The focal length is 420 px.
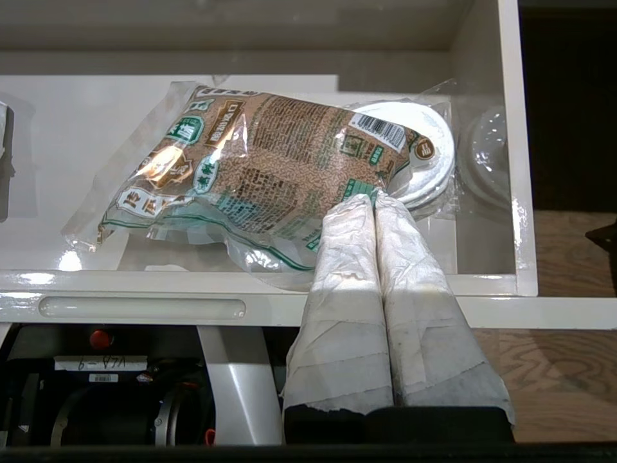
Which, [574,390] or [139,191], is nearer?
[139,191]

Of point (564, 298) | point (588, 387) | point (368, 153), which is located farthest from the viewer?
point (588, 387)

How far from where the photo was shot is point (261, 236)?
0.793ft

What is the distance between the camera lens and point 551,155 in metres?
0.80

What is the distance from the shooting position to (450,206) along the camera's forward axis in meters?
0.33

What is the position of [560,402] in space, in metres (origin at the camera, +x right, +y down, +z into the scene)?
(0.465, 0.316, 0.738)

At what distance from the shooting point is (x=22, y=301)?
20.8 cm

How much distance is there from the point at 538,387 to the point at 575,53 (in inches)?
26.82

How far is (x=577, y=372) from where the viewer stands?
2.442ft

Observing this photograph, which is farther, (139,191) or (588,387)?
(588,387)

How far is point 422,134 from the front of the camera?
0.28 metres

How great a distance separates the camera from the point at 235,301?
7.79 inches

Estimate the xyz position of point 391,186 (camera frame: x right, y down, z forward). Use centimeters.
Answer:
(5.5, -3.0, 27.5)

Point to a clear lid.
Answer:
(429,141)

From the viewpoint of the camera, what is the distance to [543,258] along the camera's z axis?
786 mm

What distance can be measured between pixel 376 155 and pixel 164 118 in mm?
155

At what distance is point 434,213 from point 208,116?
183 mm

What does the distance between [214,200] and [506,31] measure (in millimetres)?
217
